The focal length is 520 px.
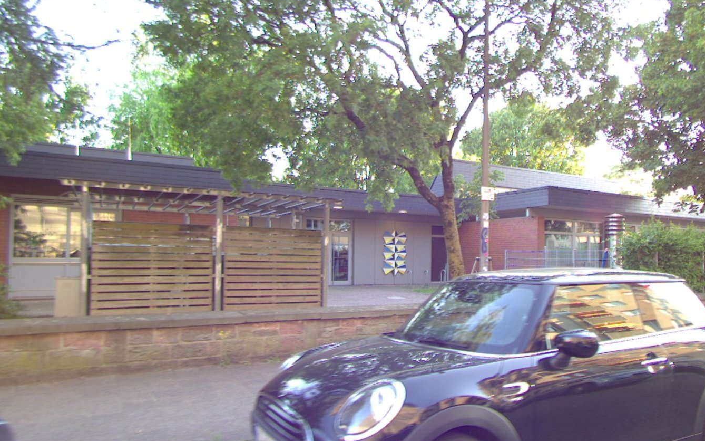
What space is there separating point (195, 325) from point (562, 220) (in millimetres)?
20506

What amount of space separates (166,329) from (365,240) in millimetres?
16172

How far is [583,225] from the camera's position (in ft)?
72.3

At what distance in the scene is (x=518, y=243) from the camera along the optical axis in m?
20.0

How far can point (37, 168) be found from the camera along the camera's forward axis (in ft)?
47.1

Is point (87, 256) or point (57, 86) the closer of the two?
point (57, 86)

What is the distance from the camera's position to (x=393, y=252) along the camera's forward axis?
22690mm

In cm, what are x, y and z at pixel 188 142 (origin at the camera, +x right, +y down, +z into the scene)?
(-334, -151, 1102)

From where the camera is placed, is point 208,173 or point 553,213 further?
point 553,213

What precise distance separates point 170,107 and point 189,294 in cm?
349

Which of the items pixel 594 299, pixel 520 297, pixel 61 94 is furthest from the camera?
pixel 61 94

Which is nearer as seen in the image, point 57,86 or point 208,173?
point 57,86

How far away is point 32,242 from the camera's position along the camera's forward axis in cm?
1768

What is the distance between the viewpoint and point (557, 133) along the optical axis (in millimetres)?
9803

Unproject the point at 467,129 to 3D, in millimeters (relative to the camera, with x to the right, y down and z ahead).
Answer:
(2176, -1634, 9686)

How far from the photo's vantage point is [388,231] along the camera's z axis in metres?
22.7

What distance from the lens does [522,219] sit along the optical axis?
19802 millimetres

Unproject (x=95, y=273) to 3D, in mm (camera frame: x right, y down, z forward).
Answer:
(-3923, 796, 8265)

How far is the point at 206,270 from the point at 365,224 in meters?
13.6

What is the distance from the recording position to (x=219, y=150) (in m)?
7.62

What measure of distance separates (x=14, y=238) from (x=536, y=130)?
15.6 meters

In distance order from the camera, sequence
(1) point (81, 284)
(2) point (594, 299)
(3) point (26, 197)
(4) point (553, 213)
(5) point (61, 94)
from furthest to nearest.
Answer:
(4) point (553, 213), (3) point (26, 197), (1) point (81, 284), (5) point (61, 94), (2) point (594, 299)

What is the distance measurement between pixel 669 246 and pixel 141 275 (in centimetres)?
1124
